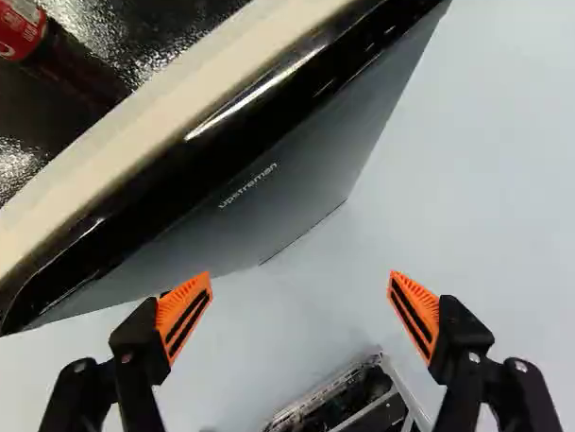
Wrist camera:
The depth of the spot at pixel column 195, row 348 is 92.6 centimeters.
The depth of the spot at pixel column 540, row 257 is 80.2 centimeters.
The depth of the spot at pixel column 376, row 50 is 18.5 centimeters.
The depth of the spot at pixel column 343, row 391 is 76.0 centimeters.
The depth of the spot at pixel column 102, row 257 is 20.1 centimeters.
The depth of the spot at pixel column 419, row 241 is 87.4 centimeters.
